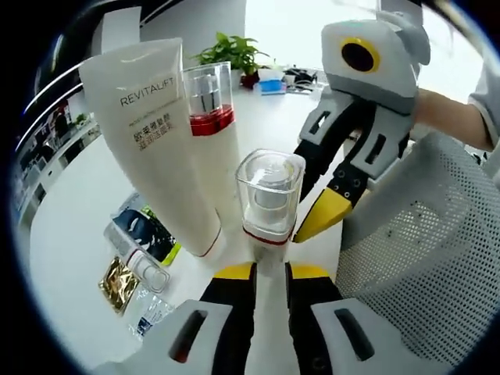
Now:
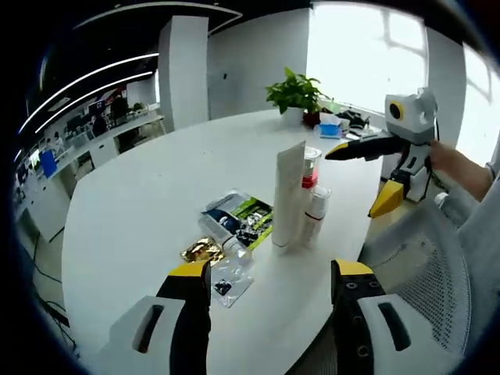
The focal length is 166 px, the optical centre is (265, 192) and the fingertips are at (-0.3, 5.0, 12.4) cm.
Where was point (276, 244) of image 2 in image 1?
[196, 255]
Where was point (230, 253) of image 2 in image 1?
[138, 276]
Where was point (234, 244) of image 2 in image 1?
[140, 261]
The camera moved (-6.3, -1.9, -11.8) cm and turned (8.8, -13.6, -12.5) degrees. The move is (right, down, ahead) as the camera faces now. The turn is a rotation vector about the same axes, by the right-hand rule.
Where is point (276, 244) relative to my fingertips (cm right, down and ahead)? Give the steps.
Same point in image 1: (196, 255)
Lens distortion: too large to triangulate
Depth: about 24.9 cm
Right of the camera: about 1.7 cm
Down from the camera: about 8.2 cm
Offset = (right, down, depth) - fingertips = (1.7, 8.2, 24.9) - (-0.3, 5.0, 12.4) = (2.0, 3.2, 12.5) cm
Between the fingers? no
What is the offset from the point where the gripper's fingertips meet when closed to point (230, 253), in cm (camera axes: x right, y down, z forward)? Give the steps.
Same point in image 1: (138, 276)
Lens distortion: too large to triangulate
Depth: about 25.4 cm
Right of the camera: about -5.9 cm
Down from the camera: about 10.0 cm
Offset = (right, down, depth) - fingertips = (-5.9, 10.0, 25.4) - (-0.3, 5.0, 12.4) = (-5.6, 5.0, 13.0) cm
Between the fingers? no
